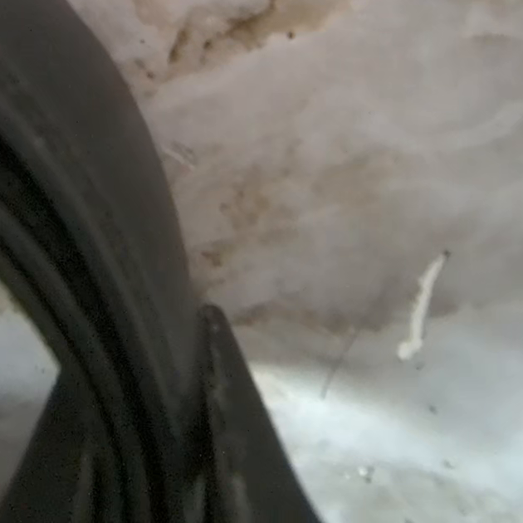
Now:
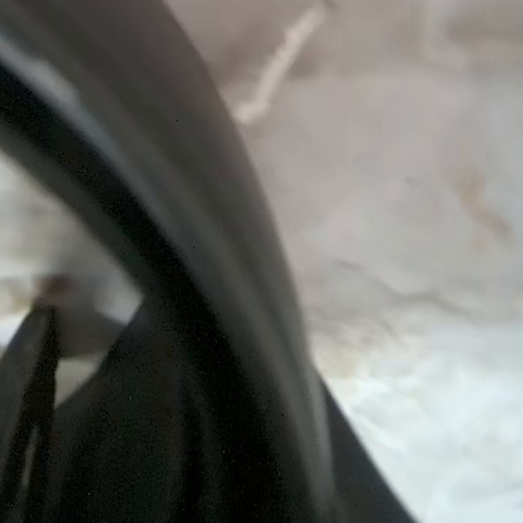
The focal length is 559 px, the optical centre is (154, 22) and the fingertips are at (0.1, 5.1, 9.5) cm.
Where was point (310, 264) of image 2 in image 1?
[518, 490]
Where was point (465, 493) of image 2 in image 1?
out of view
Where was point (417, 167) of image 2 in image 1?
out of view
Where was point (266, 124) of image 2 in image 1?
[425, 358]
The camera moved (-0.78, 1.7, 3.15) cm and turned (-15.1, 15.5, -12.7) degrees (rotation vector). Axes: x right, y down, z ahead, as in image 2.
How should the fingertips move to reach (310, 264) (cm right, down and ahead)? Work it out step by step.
Same point in image 1: (518, 490)
Lens distortion: small, but non-square pixels can throw off triangulation
Depth ≈ 8.9 cm
Right of the camera ≈ 2.5 cm
Down from the camera ≈ 3.6 cm
From the fingertips = (right, down, depth) - fingertips = (2.5, 3.6, 8.9) - (0.1, 5.1, 9.5) = (2.4, -1.5, -0.6) cm
Between the fingers? maybe
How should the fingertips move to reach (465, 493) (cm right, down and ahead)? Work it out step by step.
Same point in image 1: out of view, so can't triangulate
Depth ≈ 11.9 cm
Right of the camera ≈ 6.7 cm
Down from the camera ≈ 9.4 cm
From the fingertips = (right, down, depth) - fingertips = (6.7, 9.4, 11.9) - (0.1, 5.1, 9.5) = (6.6, 4.3, 2.4) cm
Between the fingers? no
